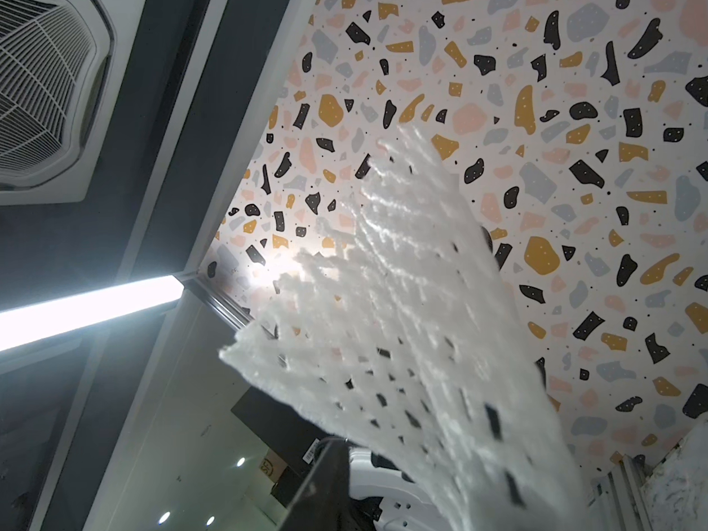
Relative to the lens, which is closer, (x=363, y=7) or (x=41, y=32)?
(x=363, y=7)

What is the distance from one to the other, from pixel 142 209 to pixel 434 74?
1976 millimetres

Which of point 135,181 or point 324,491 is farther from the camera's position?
point 135,181

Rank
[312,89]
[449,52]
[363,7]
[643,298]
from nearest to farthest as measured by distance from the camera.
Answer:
[643,298]
[449,52]
[363,7]
[312,89]

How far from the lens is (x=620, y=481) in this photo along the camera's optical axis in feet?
1.891

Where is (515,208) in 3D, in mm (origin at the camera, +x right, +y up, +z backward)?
(289, 95, -635)

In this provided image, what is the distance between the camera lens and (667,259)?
53.0cm

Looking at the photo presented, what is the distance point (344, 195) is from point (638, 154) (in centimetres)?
54.0

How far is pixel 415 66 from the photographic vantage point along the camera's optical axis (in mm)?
684

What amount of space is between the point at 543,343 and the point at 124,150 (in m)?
2.140

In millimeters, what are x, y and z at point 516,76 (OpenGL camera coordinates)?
(279, 304, -600)

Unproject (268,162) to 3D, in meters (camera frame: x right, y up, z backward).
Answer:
(-0.183, 0.216, -0.876)

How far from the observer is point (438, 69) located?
0.664 meters

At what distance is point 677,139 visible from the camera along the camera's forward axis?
50.0cm

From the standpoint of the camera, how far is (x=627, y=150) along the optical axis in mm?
536

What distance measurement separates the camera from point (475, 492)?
0.241 ft

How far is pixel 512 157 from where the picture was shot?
0.624m

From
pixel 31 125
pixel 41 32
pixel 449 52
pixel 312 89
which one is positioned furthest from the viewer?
pixel 31 125

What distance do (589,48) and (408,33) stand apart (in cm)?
31.8

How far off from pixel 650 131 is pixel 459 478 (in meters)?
0.664

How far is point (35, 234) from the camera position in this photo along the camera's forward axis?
2.012 metres

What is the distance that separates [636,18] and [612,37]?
3.9cm

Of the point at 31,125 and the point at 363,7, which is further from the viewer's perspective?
the point at 31,125
